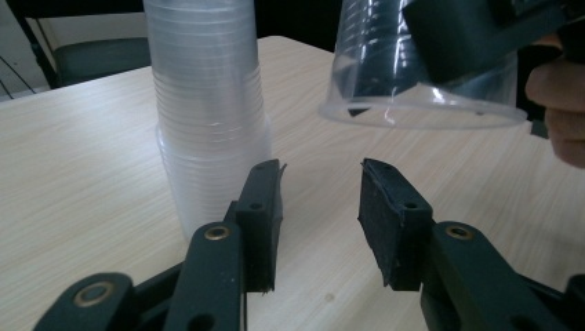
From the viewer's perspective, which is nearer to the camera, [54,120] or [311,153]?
[311,153]

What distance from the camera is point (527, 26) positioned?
0.080m

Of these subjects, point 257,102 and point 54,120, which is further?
point 54,120

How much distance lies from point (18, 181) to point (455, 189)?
0.413 metres

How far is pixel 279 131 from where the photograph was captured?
1.174 feet

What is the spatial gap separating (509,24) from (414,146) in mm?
284

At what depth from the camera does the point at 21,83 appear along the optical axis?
3.973ft

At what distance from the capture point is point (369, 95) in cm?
10.1

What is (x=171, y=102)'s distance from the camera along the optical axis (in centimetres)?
15.1

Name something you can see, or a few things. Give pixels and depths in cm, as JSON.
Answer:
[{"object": "held cup", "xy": [421, 76], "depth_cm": 9.2}]

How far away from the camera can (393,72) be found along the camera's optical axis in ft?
0.315

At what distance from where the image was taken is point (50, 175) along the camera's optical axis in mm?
278

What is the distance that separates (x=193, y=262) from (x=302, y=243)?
0.182 metres

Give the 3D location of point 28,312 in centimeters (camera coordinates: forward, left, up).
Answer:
(18.5, 16.4, -9.1)

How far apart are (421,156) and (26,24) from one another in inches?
39.49

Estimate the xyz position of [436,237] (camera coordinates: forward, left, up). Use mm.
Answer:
(67, -33, -16)

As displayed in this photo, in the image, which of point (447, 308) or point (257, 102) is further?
point (257, 102)

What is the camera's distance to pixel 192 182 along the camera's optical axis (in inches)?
7.07
